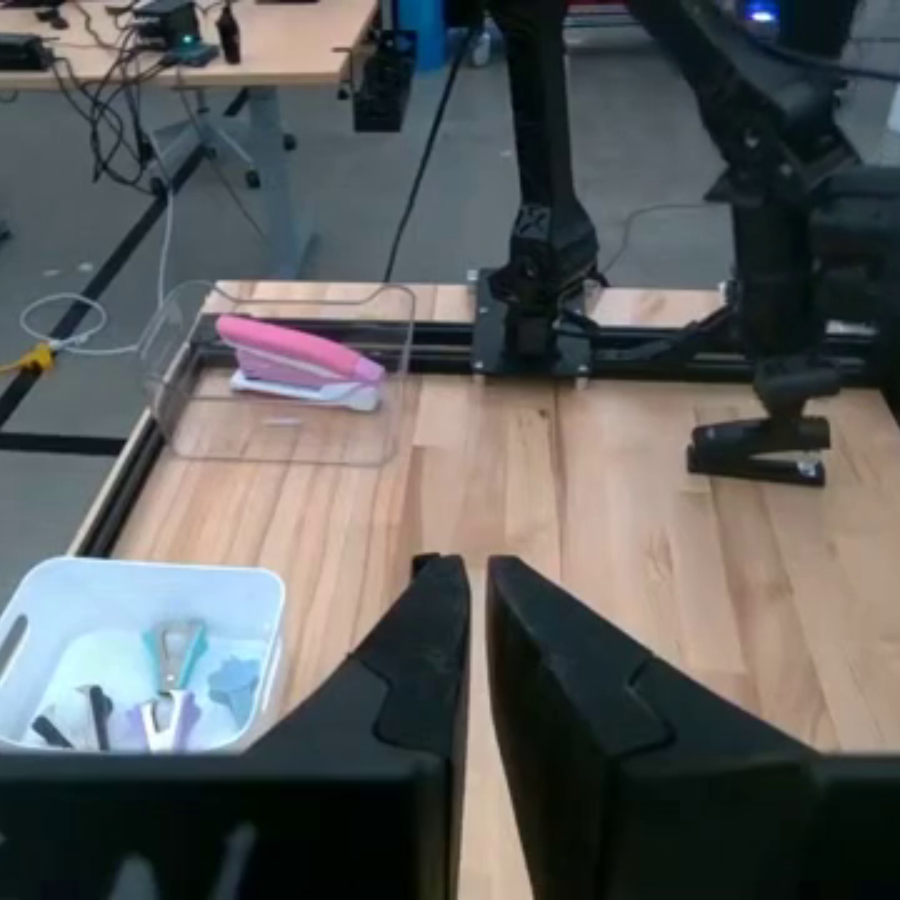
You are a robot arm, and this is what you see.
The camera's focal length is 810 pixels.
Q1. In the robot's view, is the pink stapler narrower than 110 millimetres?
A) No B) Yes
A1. B

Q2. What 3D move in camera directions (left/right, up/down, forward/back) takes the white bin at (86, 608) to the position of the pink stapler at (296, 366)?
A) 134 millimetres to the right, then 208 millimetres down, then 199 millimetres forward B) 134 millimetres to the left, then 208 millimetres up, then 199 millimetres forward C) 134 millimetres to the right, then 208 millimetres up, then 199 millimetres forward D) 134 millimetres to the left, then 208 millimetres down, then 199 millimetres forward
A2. C

